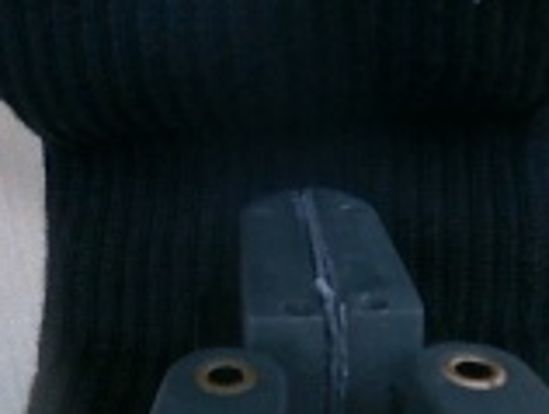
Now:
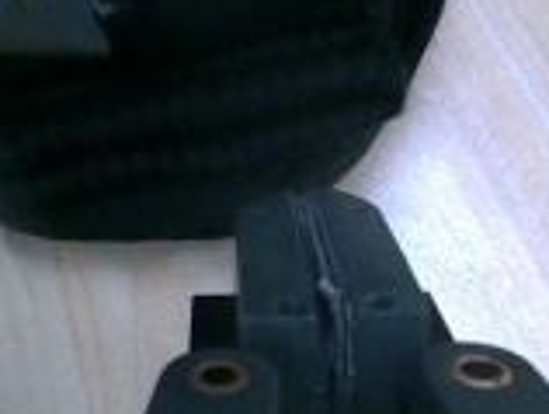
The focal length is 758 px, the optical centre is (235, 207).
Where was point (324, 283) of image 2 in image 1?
on the gripper
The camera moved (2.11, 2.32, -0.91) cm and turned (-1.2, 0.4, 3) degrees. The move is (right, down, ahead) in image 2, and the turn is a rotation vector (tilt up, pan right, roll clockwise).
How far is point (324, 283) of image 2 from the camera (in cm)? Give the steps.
Match in image 1: it moves with the camera, so can't triangulate
Estimated depth ≈ 7.8 cm
